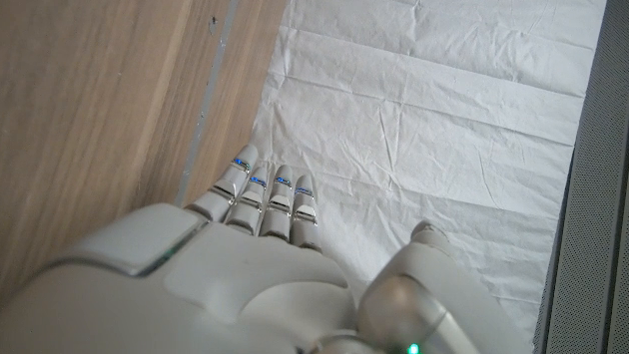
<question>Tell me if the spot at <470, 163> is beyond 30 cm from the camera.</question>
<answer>Yes</answer>
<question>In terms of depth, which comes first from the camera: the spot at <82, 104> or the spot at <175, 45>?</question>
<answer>The spot at <82, 104></answer>
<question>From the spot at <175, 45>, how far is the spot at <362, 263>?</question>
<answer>Roughly 48.0 cm</answer>
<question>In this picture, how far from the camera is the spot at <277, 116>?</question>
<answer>Roughly 51.8 cm</answer>
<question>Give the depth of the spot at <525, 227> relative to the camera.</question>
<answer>Roughly 58.2 cm</answer>
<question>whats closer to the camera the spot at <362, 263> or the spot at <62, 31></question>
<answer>The spot at <62, 31></answer>
